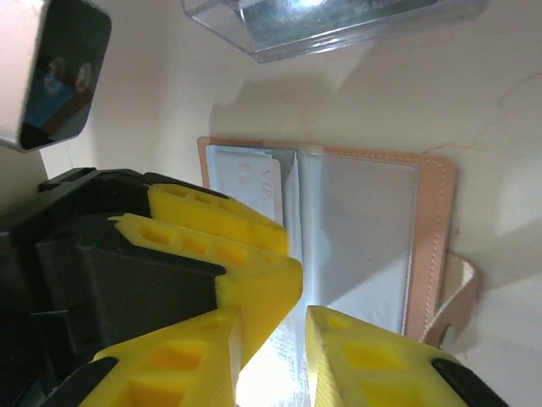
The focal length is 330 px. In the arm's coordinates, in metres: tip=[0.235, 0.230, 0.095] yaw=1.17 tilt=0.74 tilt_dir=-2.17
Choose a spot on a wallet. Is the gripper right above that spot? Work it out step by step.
Wallet: at (364, 214)
Going straight down, the gripper lands at: (382, 242)
Offset right in the image ≈ -0.010 m
Offset up in the image ≈ 0.010 m
Image right, in the arm's axes = (cos(yaw), sin(yaw)) = (cos(1.17), sin(1.17)) = (0.390, 0.921)
Image up, in the arm's axes = (-sin(yaw), cos(yaw)) = (-0.921, 0.390)
Move = offset right × image right + offset up × image up = -0.010 × (0.390, 0.921) + 0.010 × (-0.921, 0.390) = (-0.013, -0.005) m
New position = tip + move = (0.235, 0.230) + (-0.013, -0.005) = (0.222, 0.225) m
Length of the move = √((-0.013)² + (-0.005)²) = 0.014 m
Lined up (within 0.02 m)? 0.014 < 0.02, so yes
